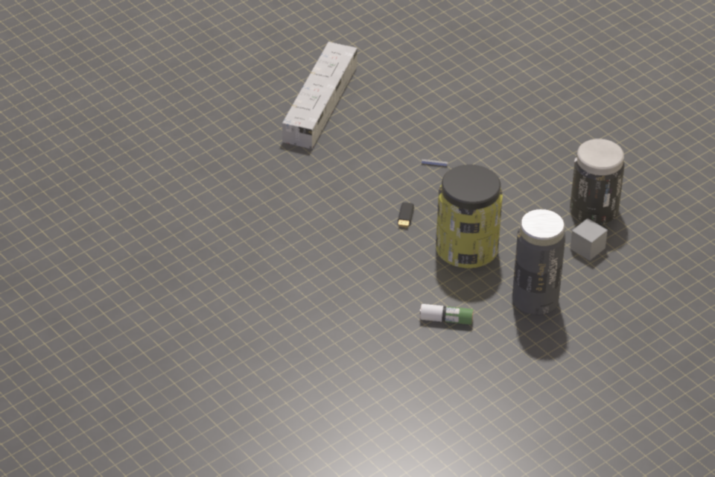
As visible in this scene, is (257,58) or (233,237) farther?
(257,58)

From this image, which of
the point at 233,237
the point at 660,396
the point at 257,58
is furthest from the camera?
the point at 257,58

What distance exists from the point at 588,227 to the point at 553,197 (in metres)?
0.115

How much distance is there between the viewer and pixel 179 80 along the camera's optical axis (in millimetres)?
3439

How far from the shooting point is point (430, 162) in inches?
129.94

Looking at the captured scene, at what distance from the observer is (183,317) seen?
10.056ft

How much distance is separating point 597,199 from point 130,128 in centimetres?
70.1

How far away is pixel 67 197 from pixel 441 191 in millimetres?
544

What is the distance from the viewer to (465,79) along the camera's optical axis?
3452mm

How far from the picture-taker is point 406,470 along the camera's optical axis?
287.0 centimetres

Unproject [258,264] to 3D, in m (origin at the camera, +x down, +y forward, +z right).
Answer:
(0.035, 3.144, -0.137)

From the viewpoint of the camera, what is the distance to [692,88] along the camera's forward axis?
11.301ft

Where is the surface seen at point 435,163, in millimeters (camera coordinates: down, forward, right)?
(-108, 3300, 113)

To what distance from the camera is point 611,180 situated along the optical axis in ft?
10.351

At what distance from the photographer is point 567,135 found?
3359 mm

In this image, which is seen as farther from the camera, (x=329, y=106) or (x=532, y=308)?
(x=329, y=106)

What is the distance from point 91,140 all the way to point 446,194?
0.576m
